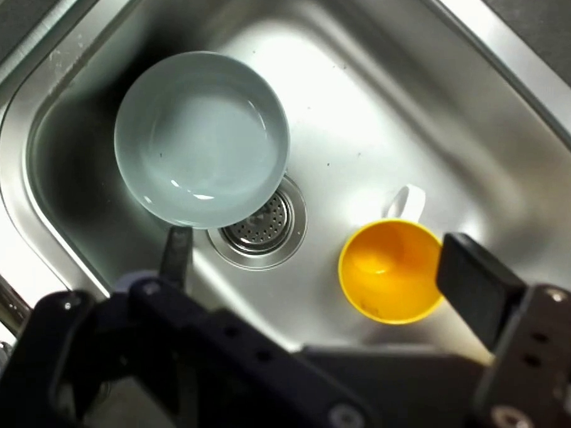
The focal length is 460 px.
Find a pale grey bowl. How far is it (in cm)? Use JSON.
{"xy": [201, 139], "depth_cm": 52.2}
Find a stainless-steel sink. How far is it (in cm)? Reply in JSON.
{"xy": [492, 183], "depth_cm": 46.8}
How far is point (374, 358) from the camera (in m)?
0.09
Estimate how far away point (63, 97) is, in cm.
40.1
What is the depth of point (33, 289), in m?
0.41
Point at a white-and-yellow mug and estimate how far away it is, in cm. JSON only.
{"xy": [390, 271], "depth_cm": 50.5}
